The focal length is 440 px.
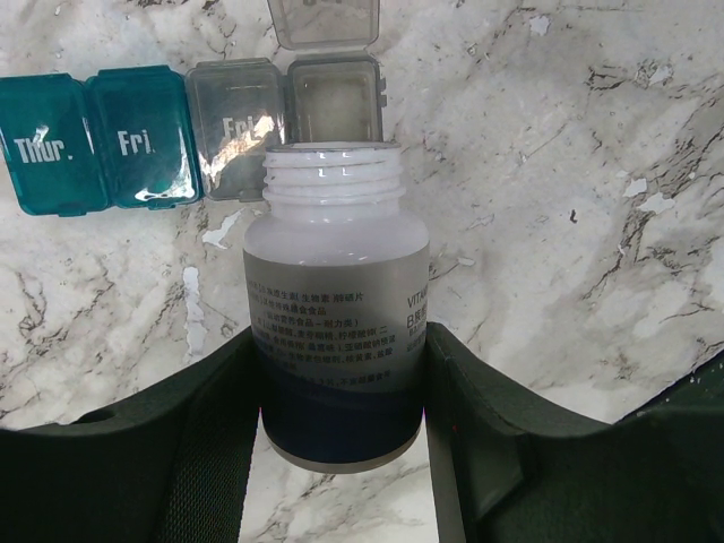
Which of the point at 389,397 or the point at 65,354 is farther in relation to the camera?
the point at 65,354

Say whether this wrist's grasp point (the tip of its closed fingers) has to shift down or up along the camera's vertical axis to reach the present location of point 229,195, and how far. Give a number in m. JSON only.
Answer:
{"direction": "up", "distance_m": 0.044}

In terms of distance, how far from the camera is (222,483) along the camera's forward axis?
0.322 feet

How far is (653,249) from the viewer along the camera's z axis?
169mm

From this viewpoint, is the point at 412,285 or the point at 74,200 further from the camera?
the point at 74,200

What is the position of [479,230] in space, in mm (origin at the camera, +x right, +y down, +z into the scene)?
(42, -18, 165)

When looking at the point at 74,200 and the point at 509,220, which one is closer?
the point at 74,200

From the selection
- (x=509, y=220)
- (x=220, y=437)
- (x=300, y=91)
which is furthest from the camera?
(x=509, y=220)

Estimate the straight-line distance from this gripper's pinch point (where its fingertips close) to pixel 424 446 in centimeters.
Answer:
8.1

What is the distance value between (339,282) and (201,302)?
9.3 cm

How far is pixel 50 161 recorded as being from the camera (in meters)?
0.131

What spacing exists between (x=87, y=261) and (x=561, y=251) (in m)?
0.180

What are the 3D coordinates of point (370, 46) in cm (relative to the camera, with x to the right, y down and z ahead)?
(0.1, -7.6, 14.5)

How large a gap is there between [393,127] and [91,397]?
16.5 centimetres

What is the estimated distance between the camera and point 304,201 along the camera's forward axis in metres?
0.101

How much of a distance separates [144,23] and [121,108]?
3.6 centimetres

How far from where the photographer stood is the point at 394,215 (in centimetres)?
10.9

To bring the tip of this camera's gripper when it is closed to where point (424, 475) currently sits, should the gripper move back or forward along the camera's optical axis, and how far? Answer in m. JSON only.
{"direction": "forward", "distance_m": 0.052}

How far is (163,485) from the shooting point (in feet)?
0.228

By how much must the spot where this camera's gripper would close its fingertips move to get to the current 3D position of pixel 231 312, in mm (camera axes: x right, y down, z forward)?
(-46, -5, 25)

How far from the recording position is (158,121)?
129 mm

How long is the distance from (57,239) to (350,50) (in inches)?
4.98

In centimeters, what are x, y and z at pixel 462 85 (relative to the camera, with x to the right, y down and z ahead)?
(3.2, -6.5, 14.9)

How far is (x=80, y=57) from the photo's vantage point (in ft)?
0.472

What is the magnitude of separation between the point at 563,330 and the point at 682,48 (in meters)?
0.107

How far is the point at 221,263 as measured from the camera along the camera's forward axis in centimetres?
16.7

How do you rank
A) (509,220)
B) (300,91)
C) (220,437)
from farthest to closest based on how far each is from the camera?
1. (509,220)
2. (300,91)
3. (220,437)
